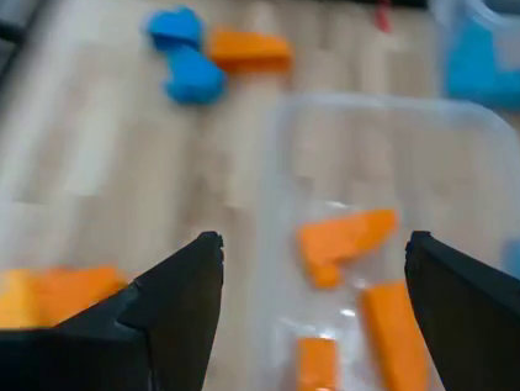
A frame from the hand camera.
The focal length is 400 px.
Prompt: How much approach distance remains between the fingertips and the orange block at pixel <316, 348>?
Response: About 0.18 meters.

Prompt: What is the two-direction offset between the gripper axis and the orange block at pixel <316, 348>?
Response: 0.02 meters right, then 0.20 meters down.

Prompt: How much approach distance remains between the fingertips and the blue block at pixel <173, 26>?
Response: About 0.42 meters.

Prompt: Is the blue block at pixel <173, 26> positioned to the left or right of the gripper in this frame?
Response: Left.

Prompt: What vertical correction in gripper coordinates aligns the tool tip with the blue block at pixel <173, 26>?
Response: 0.06 meters up.

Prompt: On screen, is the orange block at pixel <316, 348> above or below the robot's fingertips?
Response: Below.

